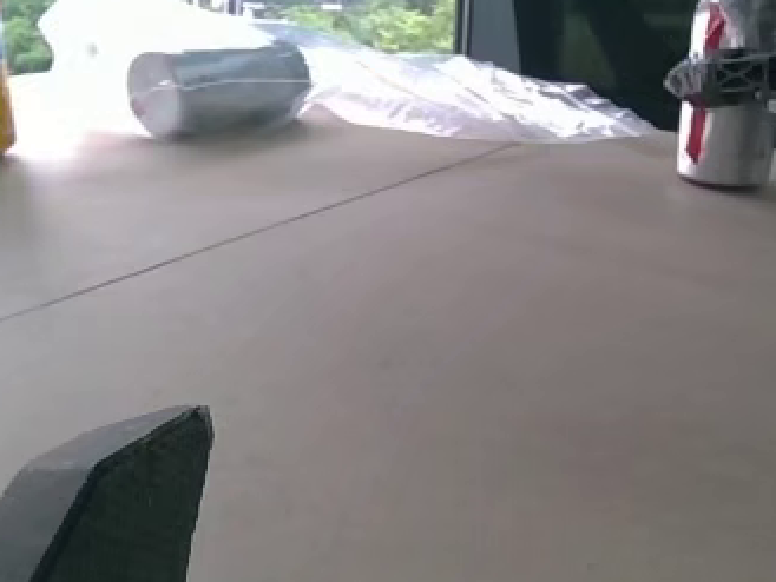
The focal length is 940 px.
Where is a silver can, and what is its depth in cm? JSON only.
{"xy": [727, 128], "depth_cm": 50.9}
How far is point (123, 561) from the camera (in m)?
0.08
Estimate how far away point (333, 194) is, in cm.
46.4
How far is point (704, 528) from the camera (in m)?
0.21
